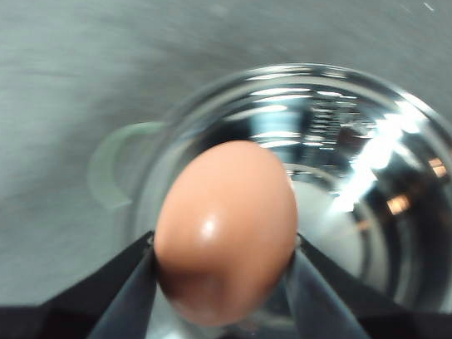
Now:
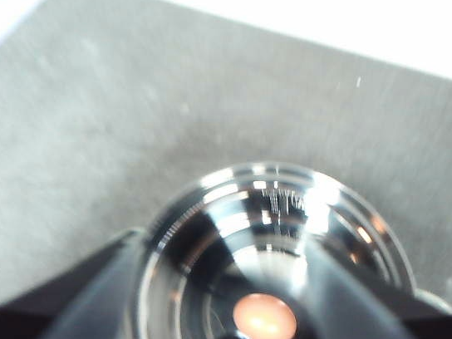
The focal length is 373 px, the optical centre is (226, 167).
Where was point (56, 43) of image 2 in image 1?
out of view
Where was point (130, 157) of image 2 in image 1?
[149, 55]
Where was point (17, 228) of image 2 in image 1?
[14, 114]
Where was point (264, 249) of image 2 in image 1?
[293, 174]
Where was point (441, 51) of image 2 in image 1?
out of view
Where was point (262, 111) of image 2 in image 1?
[309, 24]
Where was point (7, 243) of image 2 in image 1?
[0, 128]
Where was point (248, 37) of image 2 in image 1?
out of view
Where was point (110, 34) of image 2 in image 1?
out of view
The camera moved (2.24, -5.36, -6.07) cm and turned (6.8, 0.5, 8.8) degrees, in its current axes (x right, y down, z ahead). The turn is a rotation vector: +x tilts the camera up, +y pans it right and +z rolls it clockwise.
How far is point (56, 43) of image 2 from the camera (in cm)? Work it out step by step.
In image 1: out of view, so can't triangulate
Depth by eye ≈ 69.0 cm
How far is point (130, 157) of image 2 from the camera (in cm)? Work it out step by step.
In image 1: (149, 55)
Lens distortion: small
Without the rotation = (149, 55) rotated by (-6.8, -0.5, -8.8) degrees = (135, 114)
Disparity in y = 114 - 157 = -43 px
Pixels from centre = 114 - 167 = -53 px
Depth = (focal length * move down - pixels from centre * move ahead) / disparity = (373 * (-5.36) - (-53) * (-6.07)) / (-43) = (-1999.28 - 321.71) / (-43) = -2320.99 / (-43) = 54.0 cm
